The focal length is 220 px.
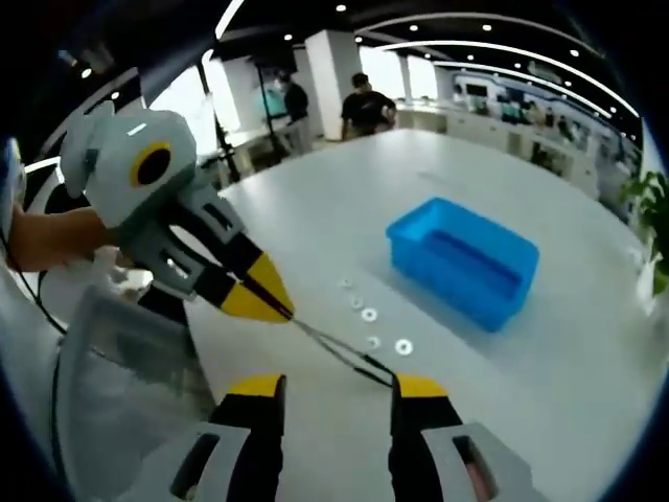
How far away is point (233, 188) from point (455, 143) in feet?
2.840

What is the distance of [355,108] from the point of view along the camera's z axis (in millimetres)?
1764

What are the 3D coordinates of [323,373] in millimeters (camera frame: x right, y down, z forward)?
(-13, 100, 192)

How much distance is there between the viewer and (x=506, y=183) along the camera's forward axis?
0.433 meters

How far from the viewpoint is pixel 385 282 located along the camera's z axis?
0.263 meters

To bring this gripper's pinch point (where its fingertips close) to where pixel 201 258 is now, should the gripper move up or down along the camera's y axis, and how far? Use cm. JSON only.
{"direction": "up", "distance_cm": 6.7}

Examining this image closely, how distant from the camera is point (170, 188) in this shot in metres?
0.105

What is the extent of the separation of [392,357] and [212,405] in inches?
7.72

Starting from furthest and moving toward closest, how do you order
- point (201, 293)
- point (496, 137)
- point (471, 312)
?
point (496, 137), point (471, 312), point (201, 293)

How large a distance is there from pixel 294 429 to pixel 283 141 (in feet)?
7.932

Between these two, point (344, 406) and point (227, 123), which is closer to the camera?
point (344, 406)

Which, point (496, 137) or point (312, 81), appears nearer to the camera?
point (496, 137)

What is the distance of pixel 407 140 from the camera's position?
77.4 centimetres

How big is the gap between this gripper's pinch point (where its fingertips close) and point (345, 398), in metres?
0.071

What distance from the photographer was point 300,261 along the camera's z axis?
0.313m

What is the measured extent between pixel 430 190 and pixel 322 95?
3983mm

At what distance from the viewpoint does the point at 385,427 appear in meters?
0.147

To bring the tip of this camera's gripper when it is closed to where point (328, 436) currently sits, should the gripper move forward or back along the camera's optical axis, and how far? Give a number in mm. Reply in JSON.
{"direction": "forward", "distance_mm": 21}

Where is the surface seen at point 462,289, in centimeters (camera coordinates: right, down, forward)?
(12.7, 2.2, 19.8)

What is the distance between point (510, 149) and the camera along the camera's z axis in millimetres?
1651

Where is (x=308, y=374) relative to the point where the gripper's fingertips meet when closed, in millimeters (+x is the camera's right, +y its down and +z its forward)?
(-31, 41, 67)

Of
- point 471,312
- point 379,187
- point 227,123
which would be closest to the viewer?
point 471,312

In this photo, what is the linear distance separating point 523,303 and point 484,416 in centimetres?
10.8

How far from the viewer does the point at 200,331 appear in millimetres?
245

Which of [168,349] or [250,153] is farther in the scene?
[250,153]

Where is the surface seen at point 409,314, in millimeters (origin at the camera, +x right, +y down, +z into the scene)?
(77, 50, 226)

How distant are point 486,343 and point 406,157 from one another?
59.6cm
